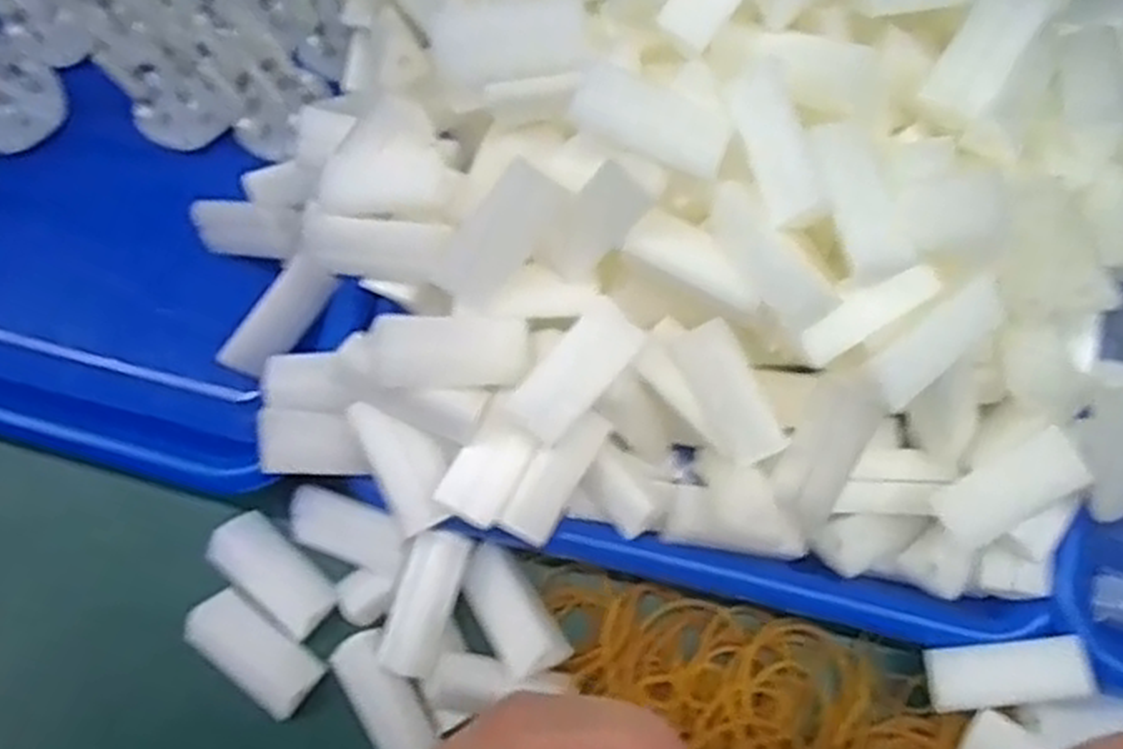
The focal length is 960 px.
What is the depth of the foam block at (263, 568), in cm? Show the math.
Edge pixels: (220, 525), (321, 622)
Actual span ≈ 4.7 cm
Span in pixels = √((321 − 220)² + (622 − 525)²) = 140 px
Depth = focal length × actual span / span in pixels = 960 × 4.7 / 140 = 32.2 cm
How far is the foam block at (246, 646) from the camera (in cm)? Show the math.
Edge pixels: (196, 606), (306, 698)
Actual span ≈ 4.8 cm
Span in pixels = √((306 − 196)² + (698 − 606)²) = 143 px
Depth = focal length × actual span / span in pixels = 960 × 4.8 / 143 = 32.2 cm
